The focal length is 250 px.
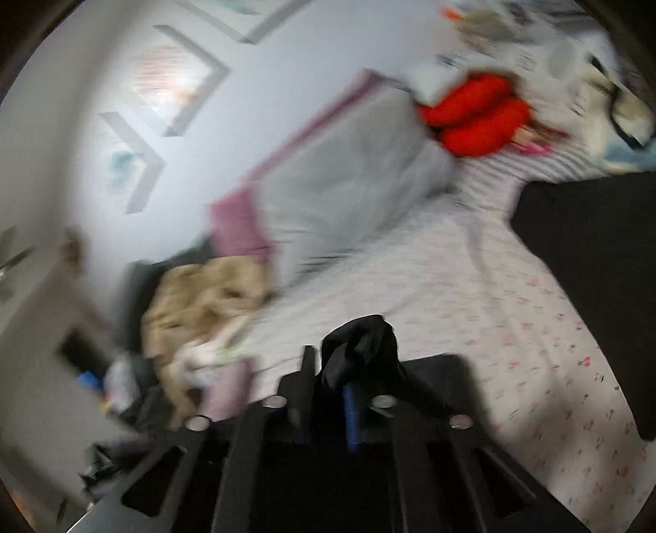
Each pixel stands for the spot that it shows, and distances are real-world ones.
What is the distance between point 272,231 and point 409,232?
1.937ft

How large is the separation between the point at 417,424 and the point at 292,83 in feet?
4.257

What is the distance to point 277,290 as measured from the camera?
0.986m

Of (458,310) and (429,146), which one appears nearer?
(458,310)

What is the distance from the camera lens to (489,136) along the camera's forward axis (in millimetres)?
561

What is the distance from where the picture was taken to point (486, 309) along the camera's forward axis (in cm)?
36.8

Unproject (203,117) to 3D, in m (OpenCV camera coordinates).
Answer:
(-0.660, -0.888, 0.989)

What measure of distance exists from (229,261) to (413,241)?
0.885 meters

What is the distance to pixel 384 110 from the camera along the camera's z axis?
2.383ft

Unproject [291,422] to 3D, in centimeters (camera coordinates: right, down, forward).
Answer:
(-1.2, 4.4, 7.4)

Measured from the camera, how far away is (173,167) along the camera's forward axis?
3.802ft

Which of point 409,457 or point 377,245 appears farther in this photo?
point 377,245

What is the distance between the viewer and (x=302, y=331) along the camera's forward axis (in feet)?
2.310

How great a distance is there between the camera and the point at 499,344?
31.5 cm

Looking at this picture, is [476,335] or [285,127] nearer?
[476,335]

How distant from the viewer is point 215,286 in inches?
45.07

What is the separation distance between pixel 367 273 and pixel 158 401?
5.384 ft
